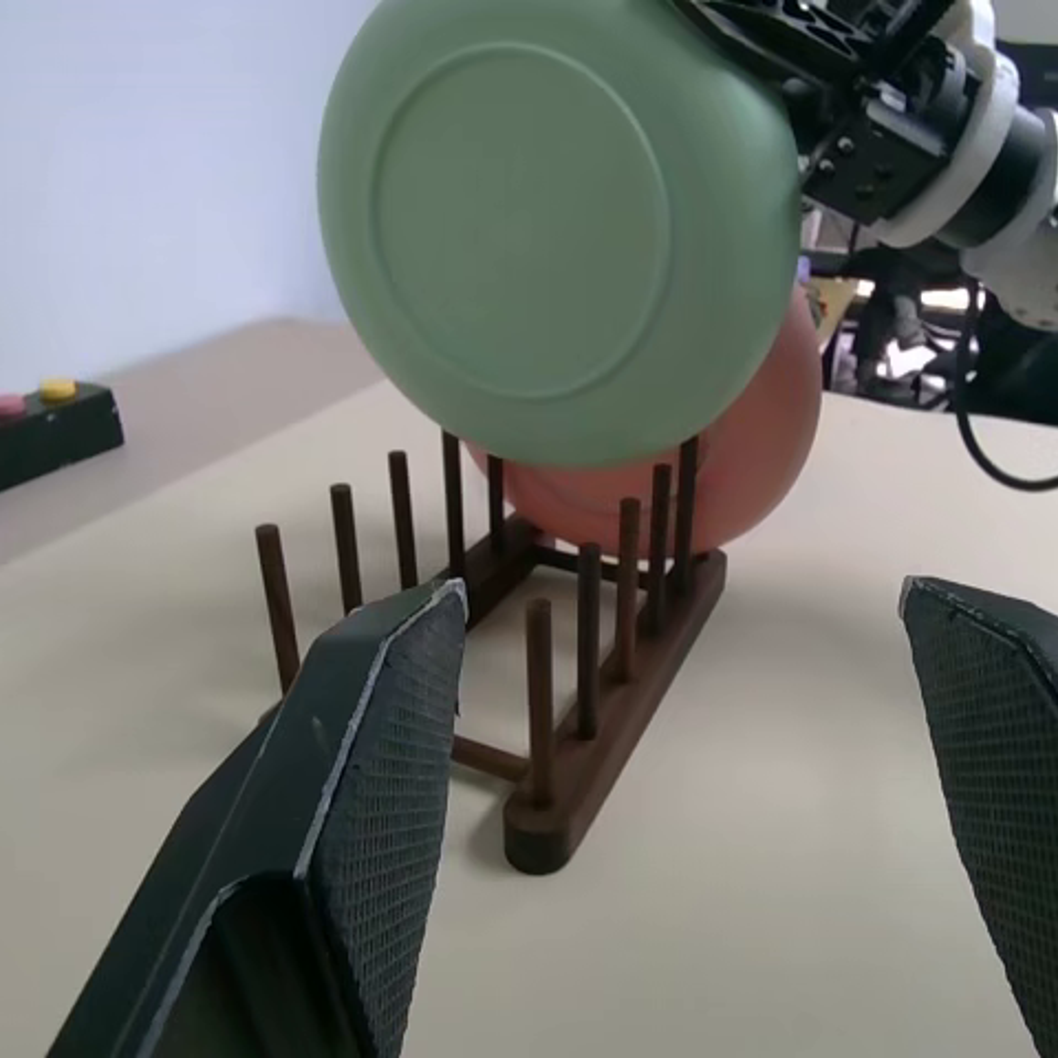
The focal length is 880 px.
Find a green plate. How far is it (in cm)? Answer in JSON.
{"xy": [563, 192], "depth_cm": 27.2}
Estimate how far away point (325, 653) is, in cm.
7.8
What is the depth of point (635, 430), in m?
0.315
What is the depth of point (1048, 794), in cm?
7.1
